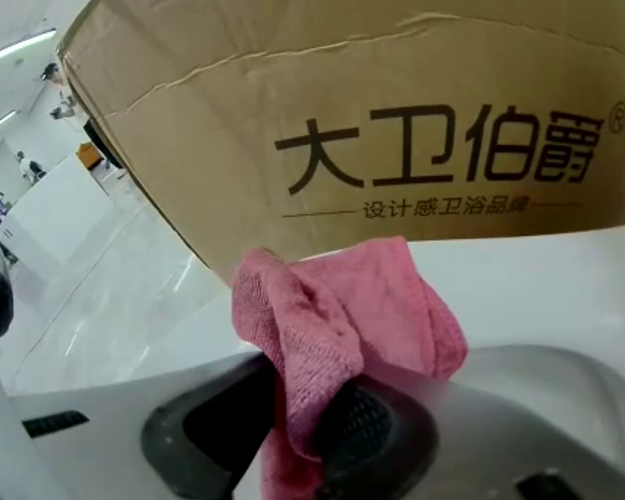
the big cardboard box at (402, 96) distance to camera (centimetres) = 15
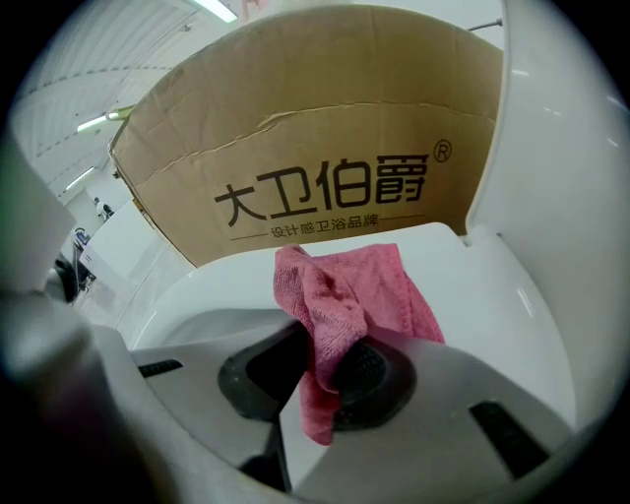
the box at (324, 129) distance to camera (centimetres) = 15
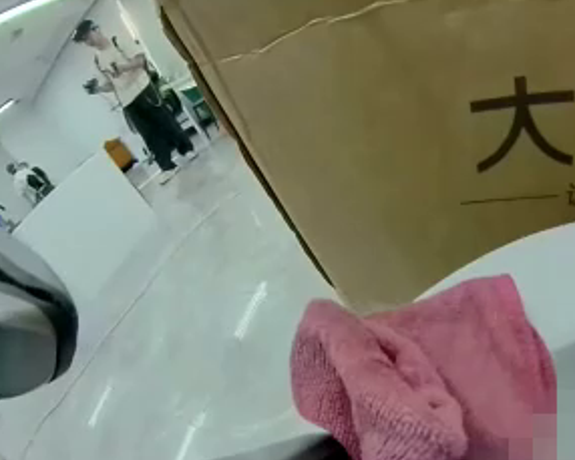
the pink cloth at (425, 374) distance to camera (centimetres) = 8
